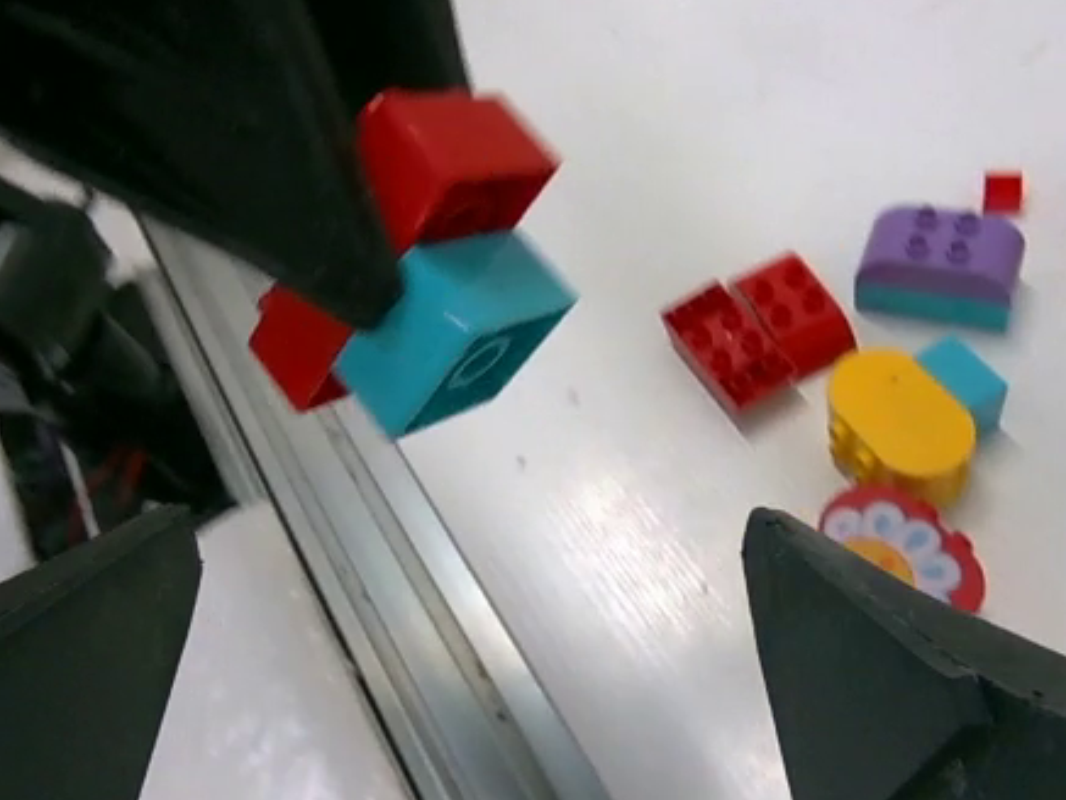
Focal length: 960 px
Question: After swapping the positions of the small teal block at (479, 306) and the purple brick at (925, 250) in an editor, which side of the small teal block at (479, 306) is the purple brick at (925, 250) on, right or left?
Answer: Left

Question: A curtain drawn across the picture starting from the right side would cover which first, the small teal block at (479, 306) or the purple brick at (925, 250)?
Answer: The purple brick

